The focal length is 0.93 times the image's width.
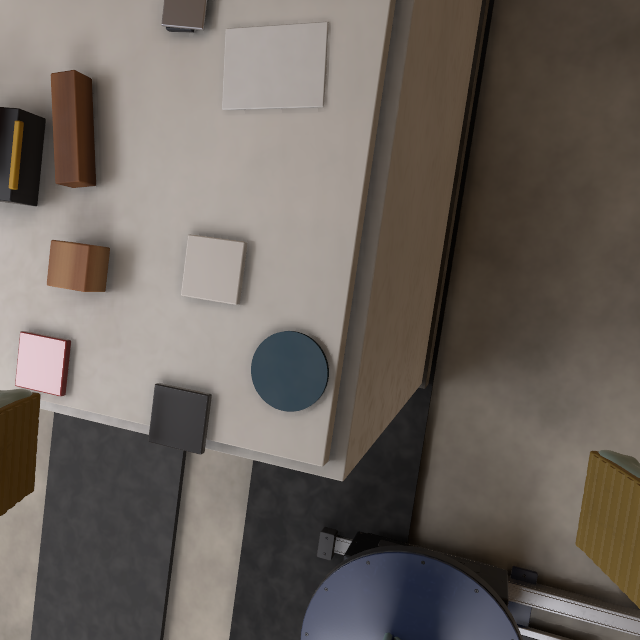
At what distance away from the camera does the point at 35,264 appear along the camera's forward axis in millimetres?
764

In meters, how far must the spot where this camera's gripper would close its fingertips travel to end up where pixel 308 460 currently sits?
0.491

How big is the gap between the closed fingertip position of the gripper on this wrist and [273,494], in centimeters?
148.6

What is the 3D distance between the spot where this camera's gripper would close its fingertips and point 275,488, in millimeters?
1479

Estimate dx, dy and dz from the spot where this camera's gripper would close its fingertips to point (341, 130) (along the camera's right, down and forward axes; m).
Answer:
(0.025, -0.252, 0.451)

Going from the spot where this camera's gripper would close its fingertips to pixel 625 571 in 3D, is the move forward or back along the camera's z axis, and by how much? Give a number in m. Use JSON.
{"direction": "back", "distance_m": 0.026}

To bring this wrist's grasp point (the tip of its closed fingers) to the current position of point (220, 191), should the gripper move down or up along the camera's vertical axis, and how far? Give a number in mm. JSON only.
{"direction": "up", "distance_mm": 196}

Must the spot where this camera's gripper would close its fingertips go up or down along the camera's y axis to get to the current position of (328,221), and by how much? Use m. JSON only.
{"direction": "up", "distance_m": 0.156}

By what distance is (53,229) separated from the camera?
2.474 ft

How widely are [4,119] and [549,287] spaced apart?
1.171 metres

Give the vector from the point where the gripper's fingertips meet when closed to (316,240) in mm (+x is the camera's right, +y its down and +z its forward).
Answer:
(-2, -135, 464)

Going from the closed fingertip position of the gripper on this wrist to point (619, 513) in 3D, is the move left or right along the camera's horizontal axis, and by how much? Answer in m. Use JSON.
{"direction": "right", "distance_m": 0.089}

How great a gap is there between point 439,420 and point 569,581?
1.587 feet

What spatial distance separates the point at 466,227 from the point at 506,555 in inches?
31.99

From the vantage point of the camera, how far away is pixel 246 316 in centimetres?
68.6

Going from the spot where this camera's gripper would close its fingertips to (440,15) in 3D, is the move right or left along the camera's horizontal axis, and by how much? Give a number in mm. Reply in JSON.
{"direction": "right", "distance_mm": 167}

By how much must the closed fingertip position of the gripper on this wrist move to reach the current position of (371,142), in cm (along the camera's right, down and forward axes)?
(5.7, -23.8, 44.8)

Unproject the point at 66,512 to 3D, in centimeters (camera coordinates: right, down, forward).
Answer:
(-76.3, 57.9, 180.6)

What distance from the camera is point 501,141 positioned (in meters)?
1.437

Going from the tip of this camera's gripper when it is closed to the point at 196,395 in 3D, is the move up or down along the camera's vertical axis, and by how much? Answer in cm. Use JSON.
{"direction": "down", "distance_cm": 3.9}
